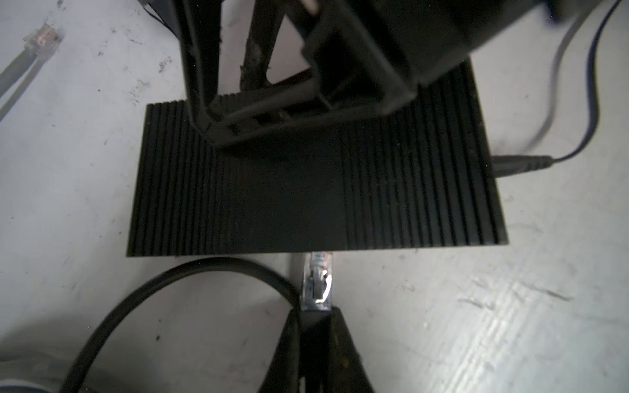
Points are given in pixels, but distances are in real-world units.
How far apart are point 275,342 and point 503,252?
10.2 cm

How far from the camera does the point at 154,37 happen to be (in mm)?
145

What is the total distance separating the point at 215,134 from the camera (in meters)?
0.09

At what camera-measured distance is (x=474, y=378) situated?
0.273 feet

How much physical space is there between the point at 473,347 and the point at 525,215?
54mm

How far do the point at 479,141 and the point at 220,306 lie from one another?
0.411 ft

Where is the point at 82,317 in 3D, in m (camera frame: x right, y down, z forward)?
(-0.118, 0.060, 0.113)

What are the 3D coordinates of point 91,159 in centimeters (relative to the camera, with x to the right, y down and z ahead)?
(-13.4, -1.8, 13.3)

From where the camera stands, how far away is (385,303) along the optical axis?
0.09m

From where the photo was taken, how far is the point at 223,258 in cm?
10.4

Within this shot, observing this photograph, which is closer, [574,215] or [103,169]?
[574,215]

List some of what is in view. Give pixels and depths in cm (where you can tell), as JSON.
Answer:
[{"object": "switch", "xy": [306, 197], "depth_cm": 8.6}, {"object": "thin power lead", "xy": [521, 163], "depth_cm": 8.6}, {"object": "loose grey plug", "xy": [43, 33]}, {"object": "clear plug", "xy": [316, 278]}]

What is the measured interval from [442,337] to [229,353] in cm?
9.0

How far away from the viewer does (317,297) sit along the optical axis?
85 millimetres

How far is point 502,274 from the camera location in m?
0.09

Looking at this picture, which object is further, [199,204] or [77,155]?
[77,155]

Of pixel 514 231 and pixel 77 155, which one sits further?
pixel 77 155

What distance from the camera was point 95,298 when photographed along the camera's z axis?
0.11m
